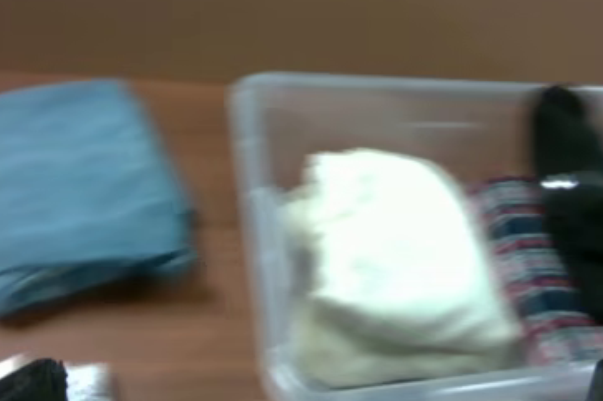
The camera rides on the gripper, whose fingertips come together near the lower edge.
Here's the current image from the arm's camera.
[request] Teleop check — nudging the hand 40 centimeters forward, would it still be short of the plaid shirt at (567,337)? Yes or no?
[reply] No
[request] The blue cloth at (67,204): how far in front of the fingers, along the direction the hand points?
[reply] 29 centimeters ahead.
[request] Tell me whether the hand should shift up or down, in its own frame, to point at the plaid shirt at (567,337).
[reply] You'd move down.
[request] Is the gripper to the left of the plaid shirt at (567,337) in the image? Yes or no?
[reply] Yes
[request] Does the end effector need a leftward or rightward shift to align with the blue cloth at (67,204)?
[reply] Left for the blue cloth at (67,204).
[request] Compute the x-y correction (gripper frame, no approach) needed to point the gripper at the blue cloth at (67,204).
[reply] Go 20 centimeters left and 11 centimeters down.
